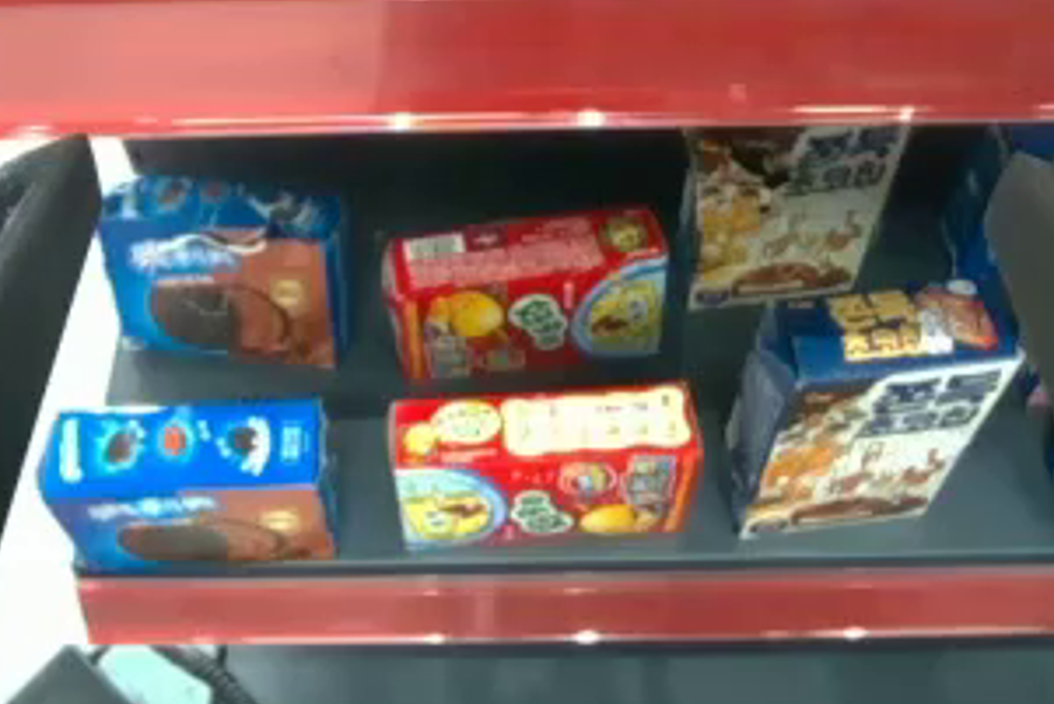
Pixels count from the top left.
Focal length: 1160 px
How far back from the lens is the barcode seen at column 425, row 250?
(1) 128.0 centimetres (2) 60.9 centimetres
(2)
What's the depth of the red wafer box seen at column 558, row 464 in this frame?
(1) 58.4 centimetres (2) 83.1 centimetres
(1)
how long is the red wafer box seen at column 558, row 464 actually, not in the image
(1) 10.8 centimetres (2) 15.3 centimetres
(2)
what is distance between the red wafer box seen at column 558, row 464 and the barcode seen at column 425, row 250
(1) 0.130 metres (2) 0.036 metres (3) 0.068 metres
(1)
